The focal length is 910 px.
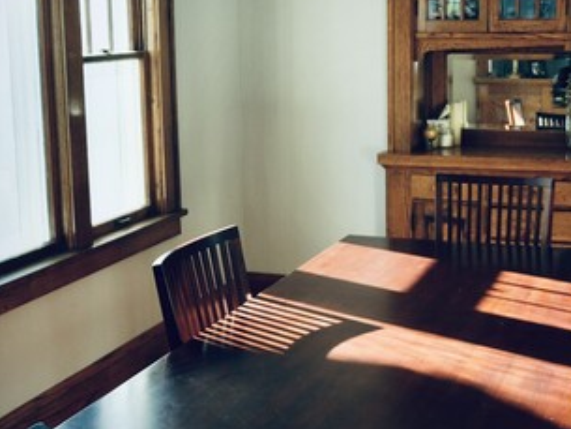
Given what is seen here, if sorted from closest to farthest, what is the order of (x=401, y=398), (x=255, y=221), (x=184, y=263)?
(x=401, y=398)
(x=184, y=263)
(x=255, y=221)

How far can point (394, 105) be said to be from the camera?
4.61 metres

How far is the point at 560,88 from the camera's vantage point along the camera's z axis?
455 centimetres

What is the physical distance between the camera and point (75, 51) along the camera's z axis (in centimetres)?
363

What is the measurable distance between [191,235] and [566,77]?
2.08 meters

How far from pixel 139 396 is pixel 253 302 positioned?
663 millimetres

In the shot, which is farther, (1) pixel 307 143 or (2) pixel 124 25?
(1) pixel 307 143

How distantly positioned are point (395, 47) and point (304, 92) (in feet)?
1.92

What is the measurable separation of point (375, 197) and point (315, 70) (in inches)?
29.6

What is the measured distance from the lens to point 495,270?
285cm

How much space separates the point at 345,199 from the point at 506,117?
3.21 ft

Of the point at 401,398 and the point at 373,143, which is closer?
the point at 401,398

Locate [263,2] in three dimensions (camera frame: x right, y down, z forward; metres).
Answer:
(-0.12, -1.14, 4.84)

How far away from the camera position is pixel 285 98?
4896 millimetres

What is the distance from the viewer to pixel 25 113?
353 cm

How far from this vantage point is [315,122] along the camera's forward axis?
487 cm

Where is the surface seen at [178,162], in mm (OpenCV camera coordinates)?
(-509, -257, 4460)

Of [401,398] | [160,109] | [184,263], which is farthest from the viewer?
[160,109]

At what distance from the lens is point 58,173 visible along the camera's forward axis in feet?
12.1

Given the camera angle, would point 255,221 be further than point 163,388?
Yes

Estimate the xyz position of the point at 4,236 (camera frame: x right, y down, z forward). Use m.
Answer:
(-1.03, 0.08, 3.50)

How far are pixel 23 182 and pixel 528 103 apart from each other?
102 inches

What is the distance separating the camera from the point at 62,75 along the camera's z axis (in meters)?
3.60
